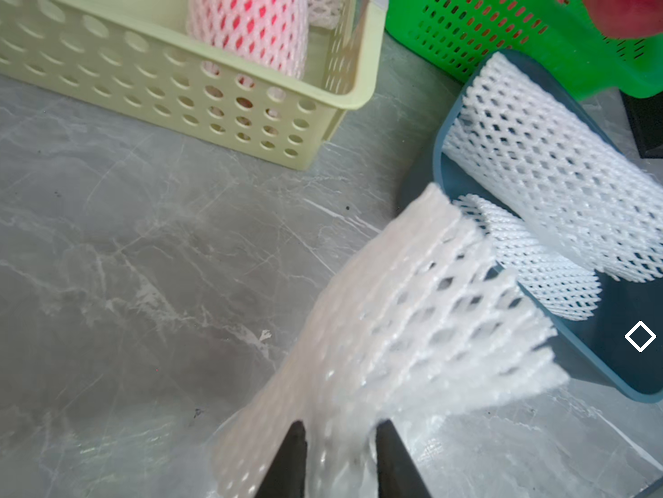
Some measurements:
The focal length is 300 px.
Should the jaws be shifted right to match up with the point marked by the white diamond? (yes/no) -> yes
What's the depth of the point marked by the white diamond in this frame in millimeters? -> about 262 mm
